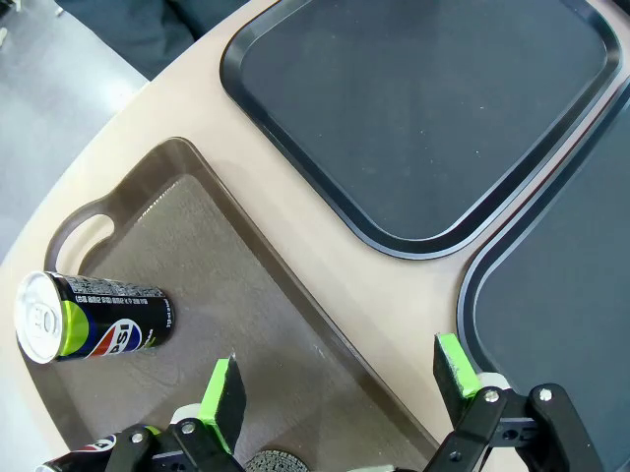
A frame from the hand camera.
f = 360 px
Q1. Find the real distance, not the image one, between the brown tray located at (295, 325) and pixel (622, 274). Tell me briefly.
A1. Roughly 25.9 cm in a straight line.

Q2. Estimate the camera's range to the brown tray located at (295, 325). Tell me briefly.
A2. 24.3 cm.

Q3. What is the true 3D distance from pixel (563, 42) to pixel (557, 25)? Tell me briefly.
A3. About 2.2 cm apart.

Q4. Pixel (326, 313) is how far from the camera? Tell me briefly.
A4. Looks like 24.1 cm.

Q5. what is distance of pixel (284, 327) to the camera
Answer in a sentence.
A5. That's 24.4 cm.

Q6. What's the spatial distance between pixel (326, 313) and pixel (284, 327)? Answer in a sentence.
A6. My estimate is 3.1 cm.

